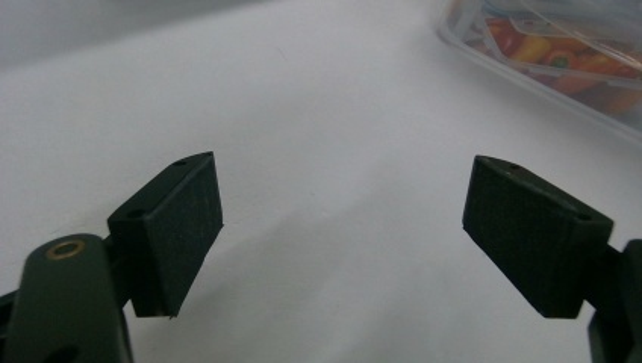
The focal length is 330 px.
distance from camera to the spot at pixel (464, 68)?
20.4 centimeters.
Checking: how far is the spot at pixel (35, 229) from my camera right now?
11.9 centimeters.
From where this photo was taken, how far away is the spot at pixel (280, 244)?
13.1 centimeters.
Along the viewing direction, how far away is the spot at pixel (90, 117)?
14.5 centimeters.
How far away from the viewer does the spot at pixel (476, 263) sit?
14.0 centimeters.
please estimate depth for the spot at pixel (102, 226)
12.4 centimeters.
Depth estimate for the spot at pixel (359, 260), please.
13.2 centimeters.
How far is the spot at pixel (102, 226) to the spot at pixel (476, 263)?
15.1 centimeters.
